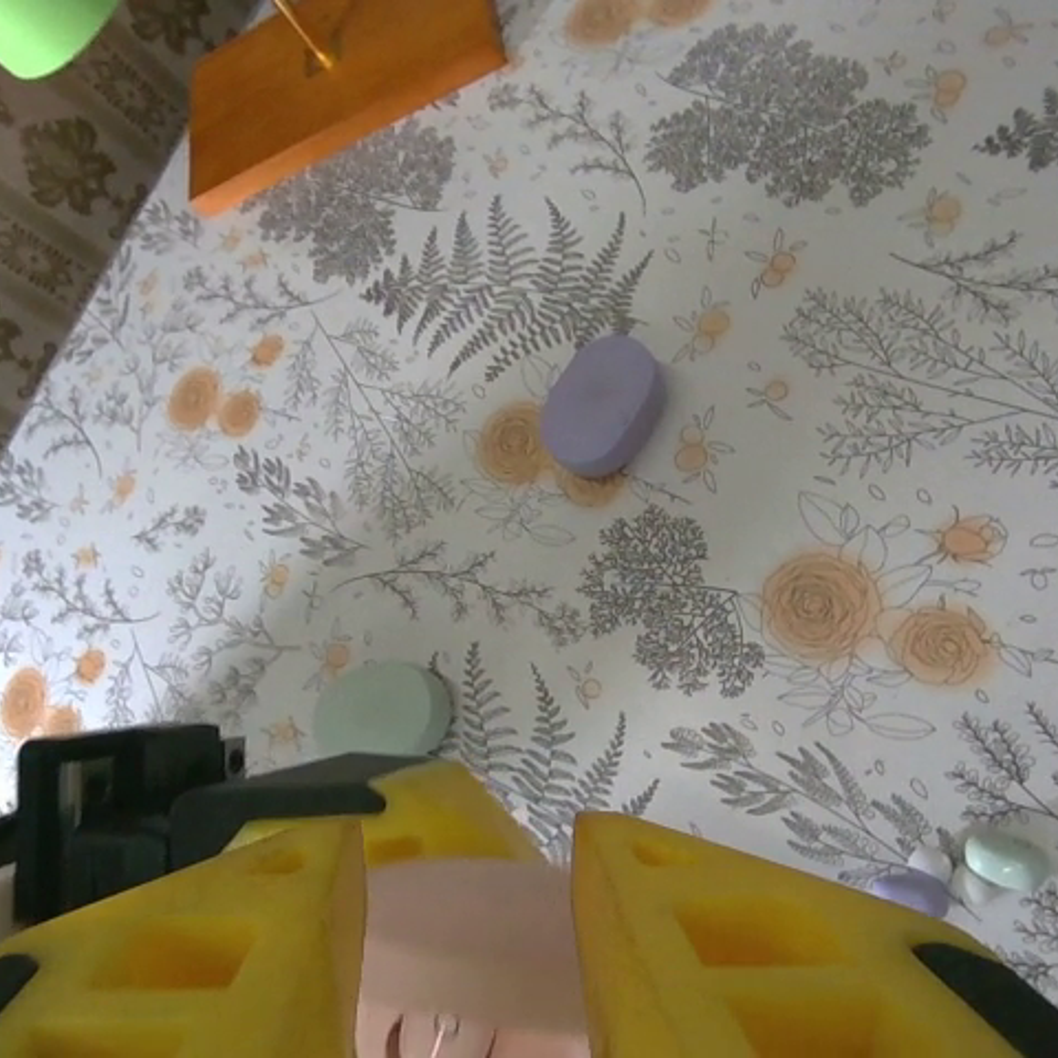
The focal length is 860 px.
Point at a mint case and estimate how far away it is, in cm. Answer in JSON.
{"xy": [382, 710], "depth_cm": 35.7}
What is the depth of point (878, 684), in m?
0.298
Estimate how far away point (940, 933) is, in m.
0.065
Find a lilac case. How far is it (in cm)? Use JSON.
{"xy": [605, 406], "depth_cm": 35.0}
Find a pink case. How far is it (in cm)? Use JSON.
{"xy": [472, 970], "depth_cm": 10.9}
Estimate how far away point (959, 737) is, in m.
0.283
